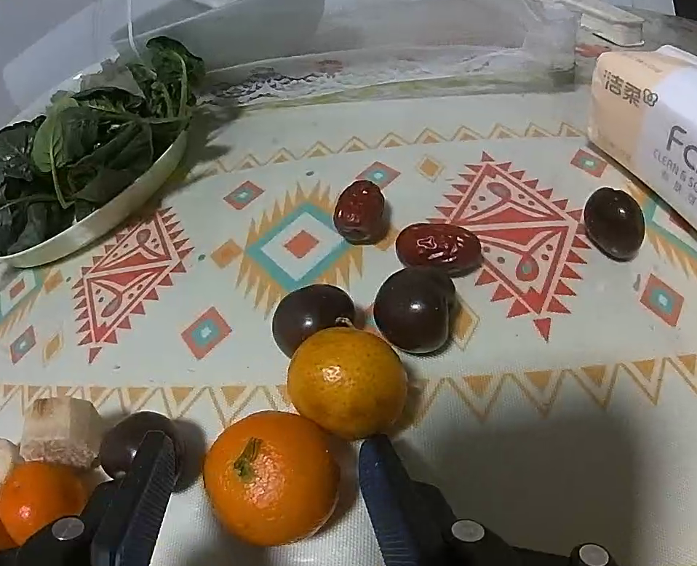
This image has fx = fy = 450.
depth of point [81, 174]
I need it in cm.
21
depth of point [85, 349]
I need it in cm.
18
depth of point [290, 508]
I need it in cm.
9
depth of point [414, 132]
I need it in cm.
24
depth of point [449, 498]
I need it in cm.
11
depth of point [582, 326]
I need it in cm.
14
